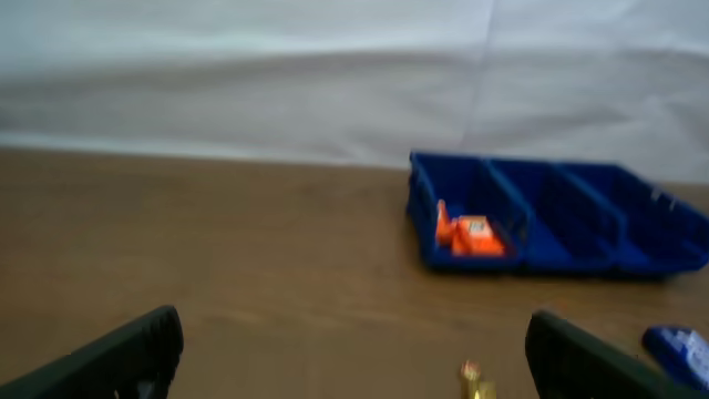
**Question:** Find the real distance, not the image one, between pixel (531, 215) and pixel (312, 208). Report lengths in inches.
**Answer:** around 11 in

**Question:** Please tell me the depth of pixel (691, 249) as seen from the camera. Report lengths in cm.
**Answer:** around 38 cm

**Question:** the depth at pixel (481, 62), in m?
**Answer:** around 0.53 m

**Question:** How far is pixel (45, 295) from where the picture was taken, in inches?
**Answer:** around 13 in

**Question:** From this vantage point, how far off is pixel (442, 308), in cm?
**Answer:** around 35 cm

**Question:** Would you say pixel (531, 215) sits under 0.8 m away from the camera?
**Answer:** yep

